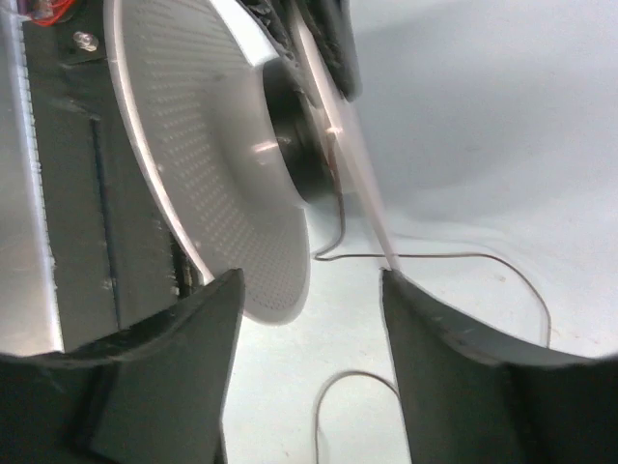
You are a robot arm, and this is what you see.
Operator: So how far is point x=353, y=22 from point x=324, y=391?
[A] 655mm [B] 1394mm [C] 308mm
Robot: C
Operator: Which object, point x=119, y=78 or point x=474, y=295, has more distance to the camera?
[A] point x=119, y=78 [B] point x=474, y=295
Robot: B
Operator: How much distance separates the camera from point x=473, y=100?
[A] 524mm [B] 934mm [C] 294mm
Robot: C
Operator: So how far away from us is point x=353, y=22 in this picture?
[A] 207mm [B] 304mm
Robot: B
Operator: For this image, determine the depth of point x=54, y=188.
[A] 117mm [B] 240mm [C] 344mm [D] 168mm
Robot: C
Operator: What distance separates point x=324, y=391 from the camera?
[A] 614mm [B] 169mm [C] 1171mm [D] 322mm
Robot: D
